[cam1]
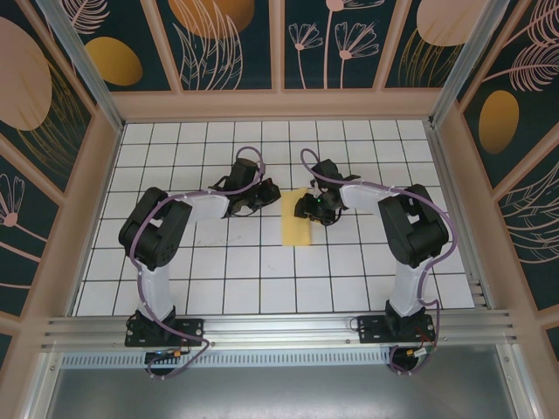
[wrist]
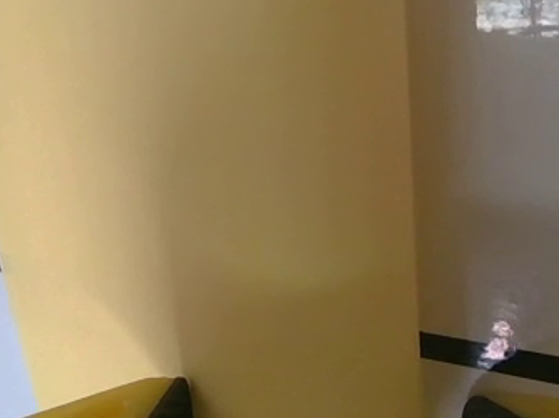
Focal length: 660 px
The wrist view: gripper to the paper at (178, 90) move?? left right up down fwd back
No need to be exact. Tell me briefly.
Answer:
Travel 20 millimeters left, 45 millimeters up and 6 millimeters forward.
